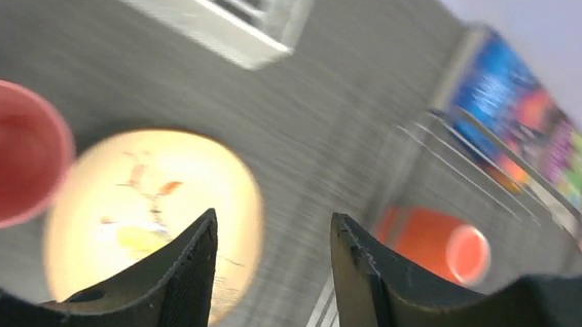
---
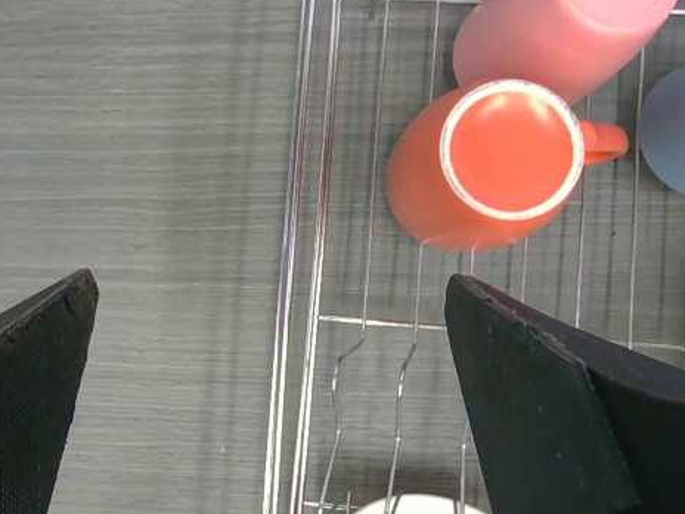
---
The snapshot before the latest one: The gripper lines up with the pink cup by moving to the left.
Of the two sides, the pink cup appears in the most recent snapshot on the right.
